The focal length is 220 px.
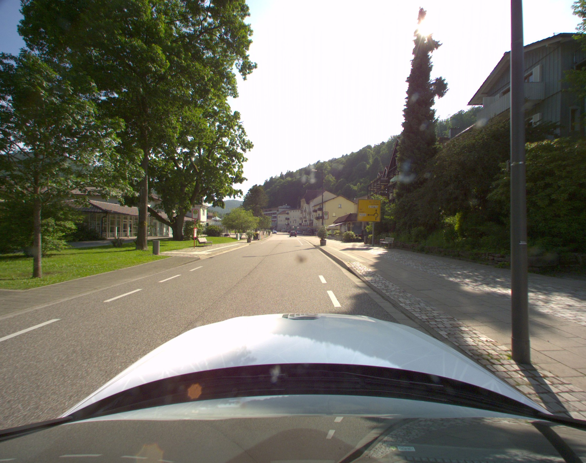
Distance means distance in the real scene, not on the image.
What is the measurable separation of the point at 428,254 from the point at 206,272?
11565 mm

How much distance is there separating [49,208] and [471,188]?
22532mm

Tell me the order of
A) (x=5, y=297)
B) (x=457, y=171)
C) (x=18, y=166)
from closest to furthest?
(x=5, y=297) → (x=18, y=166) → (x=457, y=171)

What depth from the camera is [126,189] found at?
884cm

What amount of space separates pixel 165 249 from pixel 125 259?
16.5ft

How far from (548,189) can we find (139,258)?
17.0 meters

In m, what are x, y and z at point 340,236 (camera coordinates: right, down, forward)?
(6.55, 0.93, 33.33)

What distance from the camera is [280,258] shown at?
40.4ft

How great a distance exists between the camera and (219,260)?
1193 cm

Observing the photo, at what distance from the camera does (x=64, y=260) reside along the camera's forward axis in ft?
32.7

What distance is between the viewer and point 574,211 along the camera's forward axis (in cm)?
732

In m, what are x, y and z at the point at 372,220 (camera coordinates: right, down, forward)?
(6.73, -0.88, 19.63)

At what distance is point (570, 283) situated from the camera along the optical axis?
18.8ft

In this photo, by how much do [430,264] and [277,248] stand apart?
1276 cm

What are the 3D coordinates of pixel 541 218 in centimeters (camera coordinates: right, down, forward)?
(868, -40, 778)

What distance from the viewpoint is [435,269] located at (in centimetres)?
788

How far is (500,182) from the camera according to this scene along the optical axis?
8936mm

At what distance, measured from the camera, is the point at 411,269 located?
311 inches

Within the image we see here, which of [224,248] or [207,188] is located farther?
[207,188]

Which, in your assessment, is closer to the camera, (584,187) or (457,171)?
(584,187)

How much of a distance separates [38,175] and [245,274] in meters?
6.99

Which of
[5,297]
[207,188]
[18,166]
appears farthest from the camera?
[207,188]

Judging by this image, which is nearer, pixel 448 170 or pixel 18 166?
pixel 18 166
